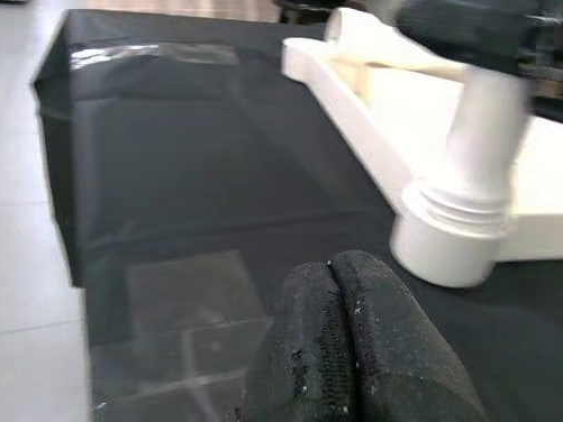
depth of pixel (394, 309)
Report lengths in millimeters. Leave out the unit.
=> 70
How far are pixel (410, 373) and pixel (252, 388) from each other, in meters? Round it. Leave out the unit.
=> 0.02
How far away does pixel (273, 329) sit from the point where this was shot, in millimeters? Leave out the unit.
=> 76
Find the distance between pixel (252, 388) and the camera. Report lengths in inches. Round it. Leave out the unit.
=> 3
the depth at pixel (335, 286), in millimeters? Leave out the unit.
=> 79
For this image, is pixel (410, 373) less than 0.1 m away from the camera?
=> yes
